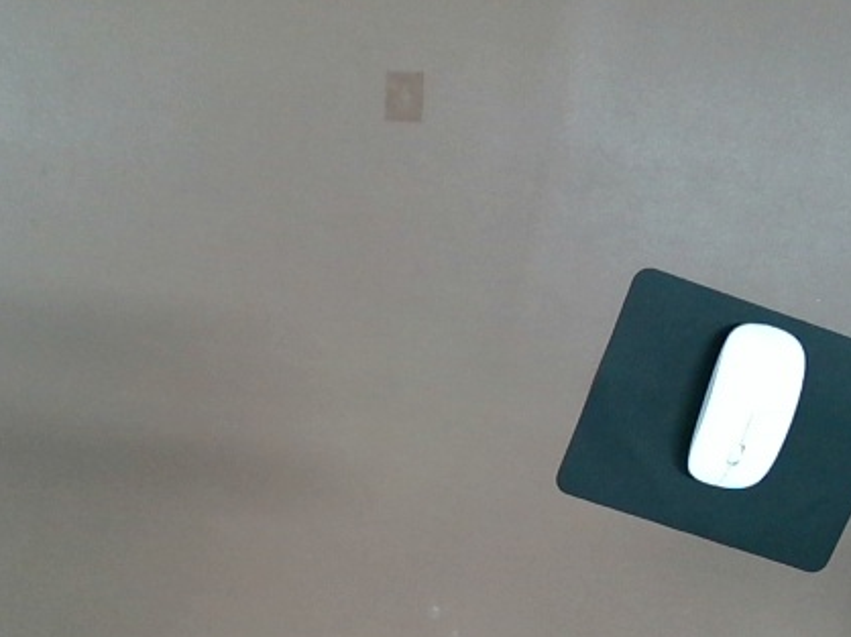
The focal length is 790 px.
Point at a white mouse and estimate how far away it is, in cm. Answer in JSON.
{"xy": [750, 401], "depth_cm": 51.5}
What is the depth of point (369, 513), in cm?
55.2
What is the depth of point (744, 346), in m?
0.510
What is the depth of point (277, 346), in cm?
52.8
